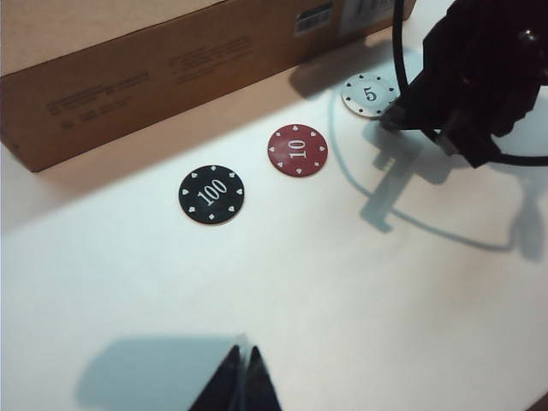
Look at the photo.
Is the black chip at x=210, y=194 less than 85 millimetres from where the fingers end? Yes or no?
No.

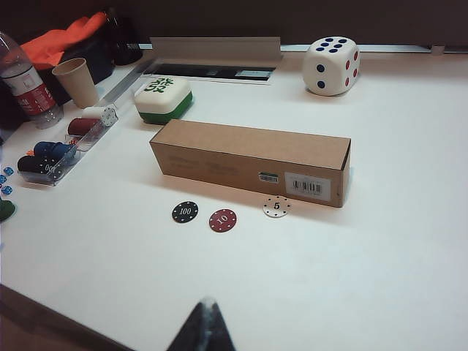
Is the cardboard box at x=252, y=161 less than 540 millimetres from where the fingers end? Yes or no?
Yes.

